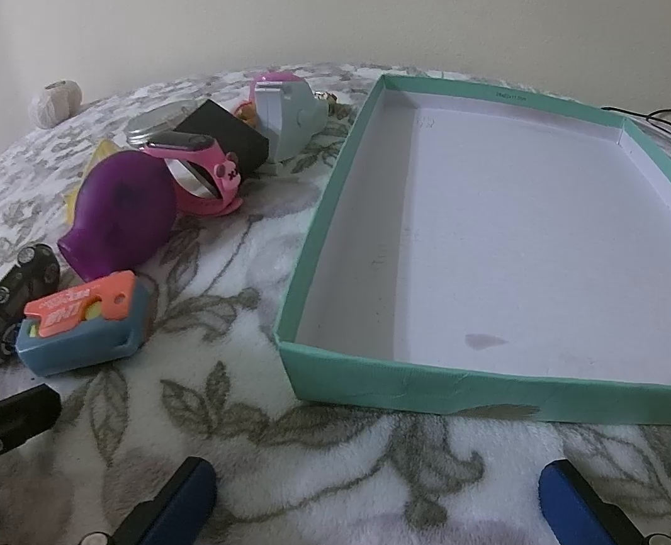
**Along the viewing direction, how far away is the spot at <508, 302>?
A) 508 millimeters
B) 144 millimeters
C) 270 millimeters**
B) 144 millimeters

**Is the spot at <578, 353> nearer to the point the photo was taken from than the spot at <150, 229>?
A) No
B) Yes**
B) Yes

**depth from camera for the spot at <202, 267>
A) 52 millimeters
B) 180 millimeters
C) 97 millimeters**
B) 180 millimeters

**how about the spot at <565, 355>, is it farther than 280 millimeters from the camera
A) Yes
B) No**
B) No

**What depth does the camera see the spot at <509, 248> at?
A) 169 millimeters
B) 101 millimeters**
A) 169 millimeters

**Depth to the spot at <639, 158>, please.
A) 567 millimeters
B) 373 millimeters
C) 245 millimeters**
C) 245 millimeters

